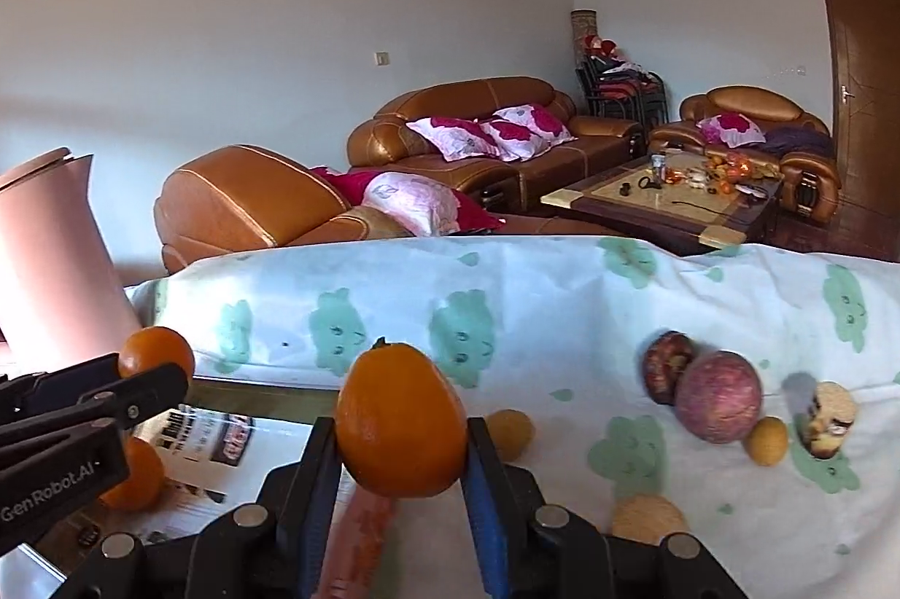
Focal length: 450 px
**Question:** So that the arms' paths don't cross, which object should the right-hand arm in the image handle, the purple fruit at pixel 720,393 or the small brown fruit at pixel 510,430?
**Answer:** the purple fruit

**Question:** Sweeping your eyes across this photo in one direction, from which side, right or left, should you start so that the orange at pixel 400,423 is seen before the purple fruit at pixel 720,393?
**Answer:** left

